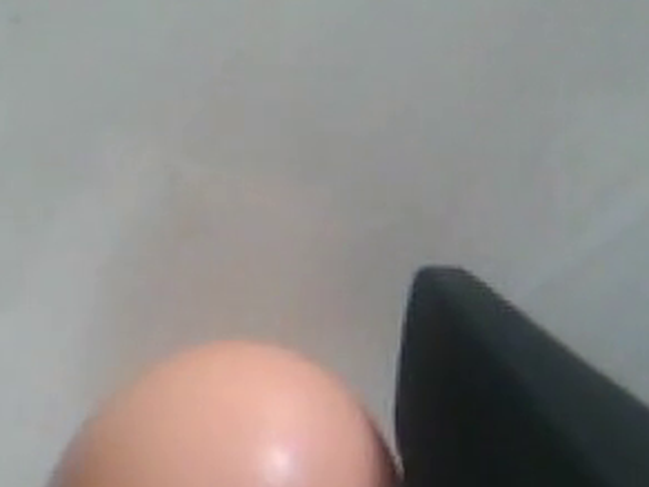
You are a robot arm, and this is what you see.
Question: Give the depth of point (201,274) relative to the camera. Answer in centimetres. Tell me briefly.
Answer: Roughly 13.7 centimeters from the viewpoint.

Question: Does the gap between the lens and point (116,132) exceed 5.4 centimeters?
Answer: Yep.

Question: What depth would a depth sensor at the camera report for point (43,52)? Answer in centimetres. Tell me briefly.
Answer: Somewhere near 12.1 centimeters.

